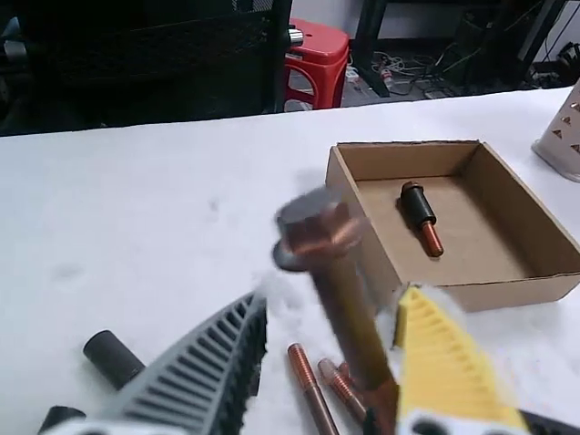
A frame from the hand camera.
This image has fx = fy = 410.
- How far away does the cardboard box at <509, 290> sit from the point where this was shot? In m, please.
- It's about 0.284 m away.
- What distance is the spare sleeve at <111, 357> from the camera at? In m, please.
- It's about 0.227 m away.
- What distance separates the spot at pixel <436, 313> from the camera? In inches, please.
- Estimated at 4.3 in.
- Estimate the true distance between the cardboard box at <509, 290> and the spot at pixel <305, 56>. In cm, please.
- Approximately 130.4 cm.
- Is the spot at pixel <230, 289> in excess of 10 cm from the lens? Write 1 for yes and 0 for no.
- 1
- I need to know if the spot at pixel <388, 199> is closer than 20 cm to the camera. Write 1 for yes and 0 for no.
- 0
